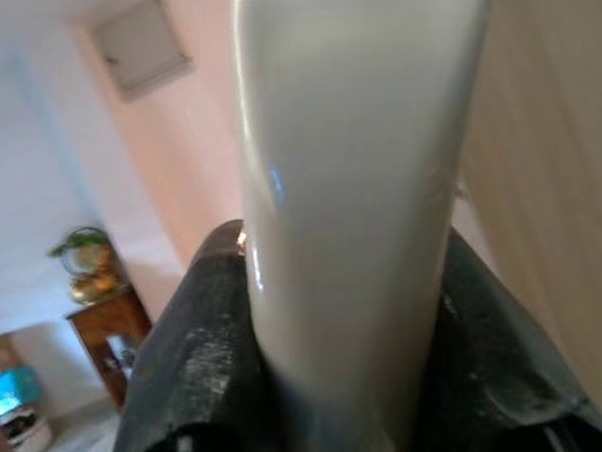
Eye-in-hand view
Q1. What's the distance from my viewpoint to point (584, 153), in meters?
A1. 0.949 meters

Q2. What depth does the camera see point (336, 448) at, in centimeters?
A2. 6.2 centimeters

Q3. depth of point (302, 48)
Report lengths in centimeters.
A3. 6.5 centimeters

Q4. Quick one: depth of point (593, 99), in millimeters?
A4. 938 millimeters

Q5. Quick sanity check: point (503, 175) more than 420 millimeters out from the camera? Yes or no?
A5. yes

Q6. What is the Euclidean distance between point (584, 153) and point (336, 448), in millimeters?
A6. 1033 millimeters

